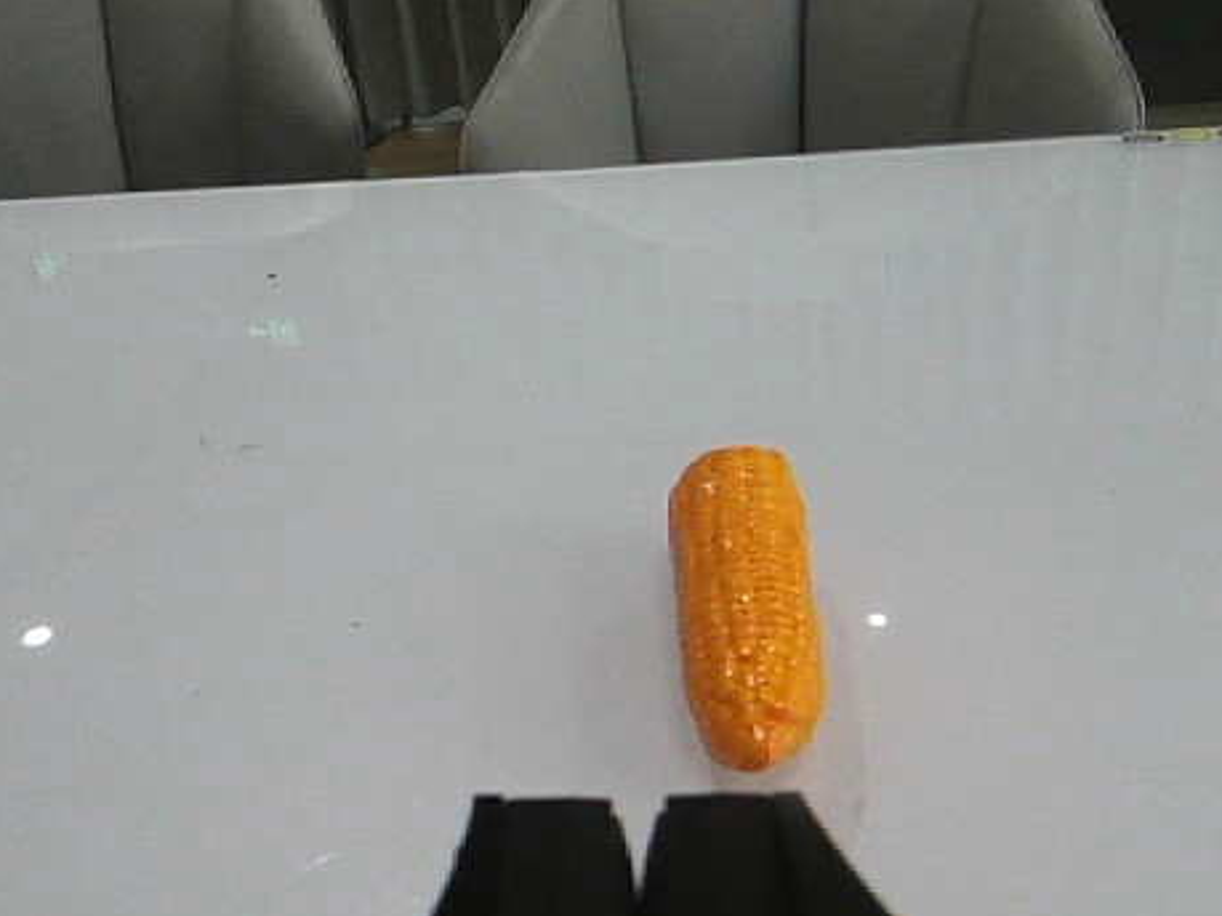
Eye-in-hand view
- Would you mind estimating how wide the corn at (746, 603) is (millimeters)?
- 39 mm.
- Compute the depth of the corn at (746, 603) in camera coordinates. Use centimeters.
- 36.3 cm.
